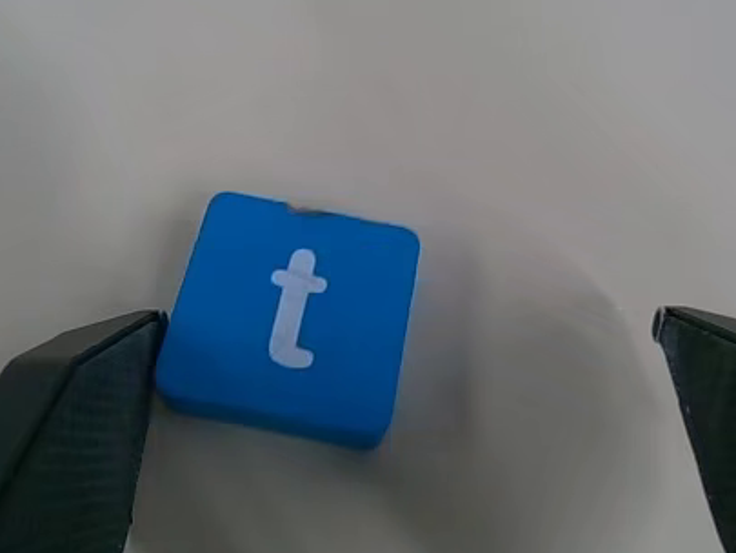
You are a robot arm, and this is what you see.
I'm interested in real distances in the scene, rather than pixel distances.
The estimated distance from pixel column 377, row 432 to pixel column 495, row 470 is 2 cm.
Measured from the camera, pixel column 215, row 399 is 9 cm away.
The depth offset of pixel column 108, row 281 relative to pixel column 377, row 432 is 2 cm.
